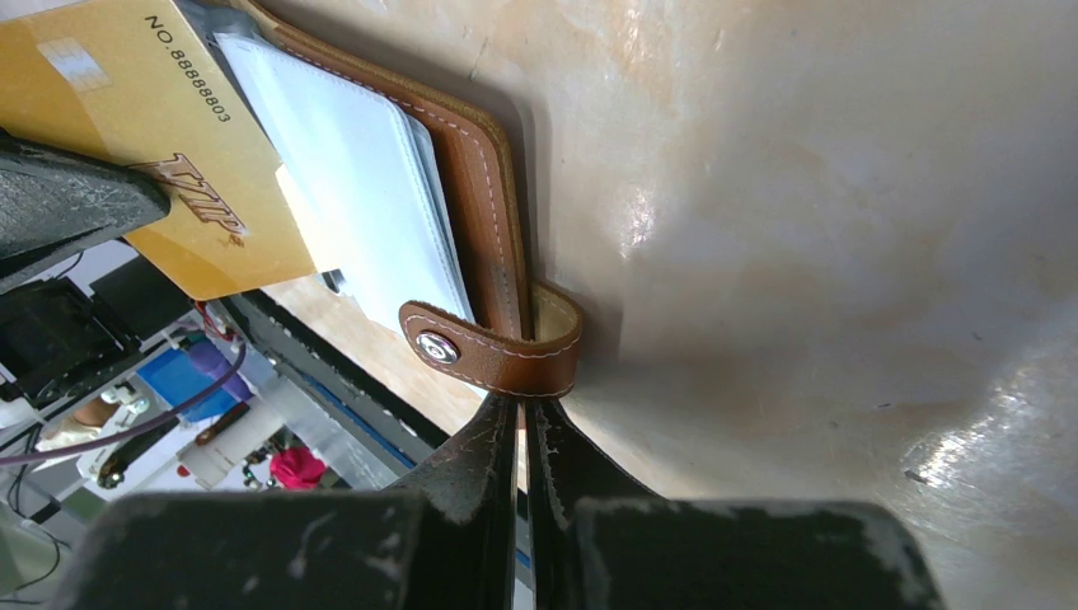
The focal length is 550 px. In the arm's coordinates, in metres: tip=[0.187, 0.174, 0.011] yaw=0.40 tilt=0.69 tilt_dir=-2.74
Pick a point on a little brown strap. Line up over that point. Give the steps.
Little brown strap: at (514, 367)
Where the gripper would land: (529, 379)
Offset right in the image ≈ 0.012 m, ignoring height (the point only appears left of the landing spot because of the viewpoint)
Offset up in the image ≈ 0.037 m
Image right, in the arm's axes = (cos(yaw), sin(yaw)) = (cos(0.40), sin(0.40)) = (0.921, 0.389)
Image up, in the arm's axes = (-sin(yaw), cos(yaw)) = (-0.389, 0.921)
Move = offset right × image right + offset up × image up = 0.012 × (0.921, 0.389) + 0.037 × (-0.389, 0.921) = (-0.003, 0.039) m
Target = tip + move = (0.187, 0.174) + (-0.003, 0.039) = (0.184, 0.213) m
Distance to move = √((-0.003)² + 0.039²) = 0.039 m
Lined up before moving (within 0.02 m)? 0.039 ≥ 0.02, so no
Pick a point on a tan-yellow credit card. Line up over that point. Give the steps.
Tan-yellow credit card: at (117, 94)
Where the gripper would land: (529, 379)
Offset right in the image ≈ -0.092 m
Offset up in the image ≈ 0.064 m
Image right, in the arm's axes = (cos(yaw), sin(yaw)) = (cos(0.40), sin(0.40)) = (0.921, 0.389)
Image up, in the arm's axes = (-sin(yaw), cos(yaw)) = (-0.389, 0.921)
Move = offset right × image right + offset up × image up = -0.092 × (0.921, 0.389) + 0.064 × (-0.389, 0.921) = (-0.110, 0.023) m
Target = tip + move = (0.187, 0.174) + (-0.110, 0.023) = (0.077, 0.197) m
Distance to move = √((-0.110)² + 0.023²) = 0.112 m
Lined up before moving (within 0.02 m)? 0.112 ≥ 0.02, so no
